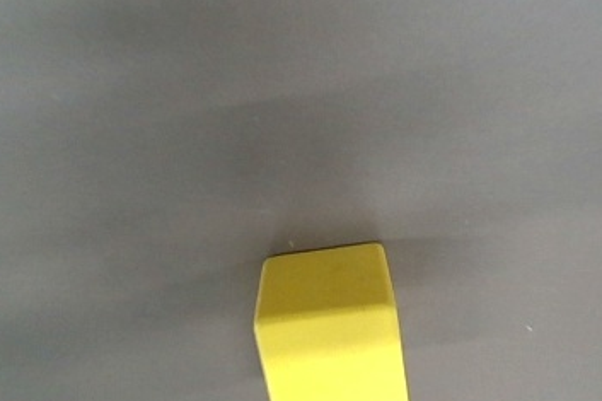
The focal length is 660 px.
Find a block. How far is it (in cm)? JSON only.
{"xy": [329, 337], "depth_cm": 23.1}
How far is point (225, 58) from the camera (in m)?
0.245
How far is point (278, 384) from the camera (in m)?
0.237
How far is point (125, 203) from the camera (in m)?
0.263
